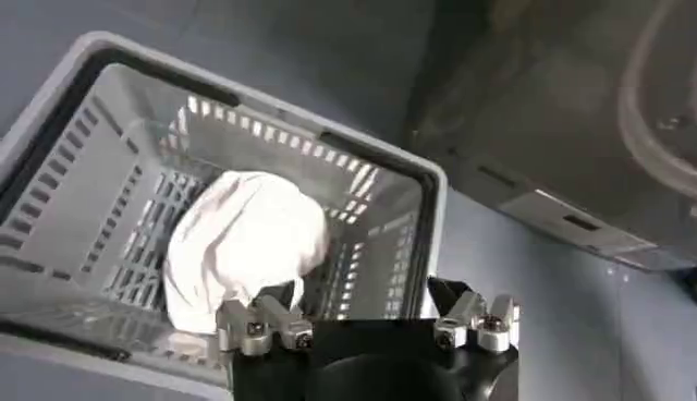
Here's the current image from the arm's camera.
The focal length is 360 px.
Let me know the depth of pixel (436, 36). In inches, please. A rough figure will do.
Roughly 35 in
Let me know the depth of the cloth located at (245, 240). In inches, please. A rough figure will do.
Roughly 21 in
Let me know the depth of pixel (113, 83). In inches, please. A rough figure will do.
Roughly 17 in
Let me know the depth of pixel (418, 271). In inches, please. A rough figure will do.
Roughly 17 in
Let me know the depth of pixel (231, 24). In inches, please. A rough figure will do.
Roughly 30 in
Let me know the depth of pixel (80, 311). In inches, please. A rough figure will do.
Roughly 18 in
